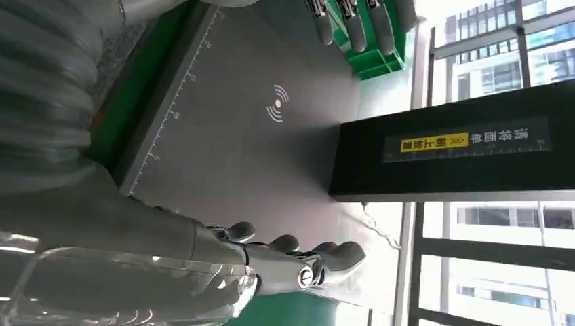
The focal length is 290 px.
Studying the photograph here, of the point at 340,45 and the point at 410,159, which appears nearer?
the point at 410,159

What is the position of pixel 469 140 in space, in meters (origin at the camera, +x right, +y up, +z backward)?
(0.254, 0.035, -0.408)

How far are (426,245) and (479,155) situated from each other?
313.7 cm

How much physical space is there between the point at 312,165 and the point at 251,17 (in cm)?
24.2

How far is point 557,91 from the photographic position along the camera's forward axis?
0.365 metres

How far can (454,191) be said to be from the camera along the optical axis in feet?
1.291

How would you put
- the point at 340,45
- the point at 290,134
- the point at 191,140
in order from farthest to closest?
the point at 340,45 > the point at 290,134 > the point at 191,140

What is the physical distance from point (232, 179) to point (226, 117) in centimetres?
7.3

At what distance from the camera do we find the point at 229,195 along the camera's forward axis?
0.338m

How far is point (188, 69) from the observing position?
300 millimetres

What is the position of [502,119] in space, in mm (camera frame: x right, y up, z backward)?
(289, 62, -391)

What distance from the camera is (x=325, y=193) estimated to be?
0.527m

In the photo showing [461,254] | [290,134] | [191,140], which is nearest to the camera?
[191,140]

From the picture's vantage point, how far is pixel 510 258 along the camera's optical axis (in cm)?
277.4

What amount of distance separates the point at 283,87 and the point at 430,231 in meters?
3.311

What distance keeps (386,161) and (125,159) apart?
14.73 inches

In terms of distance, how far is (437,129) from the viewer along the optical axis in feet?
1.457

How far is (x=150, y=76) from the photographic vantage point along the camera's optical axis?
0.286 m

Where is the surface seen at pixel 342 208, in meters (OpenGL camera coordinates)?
(0.109, -0.087, -0.592)

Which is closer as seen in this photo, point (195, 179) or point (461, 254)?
point (195, 179)

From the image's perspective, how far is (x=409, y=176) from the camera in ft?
1.446

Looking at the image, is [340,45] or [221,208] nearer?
[221,208]

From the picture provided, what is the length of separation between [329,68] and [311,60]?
0.072 metres
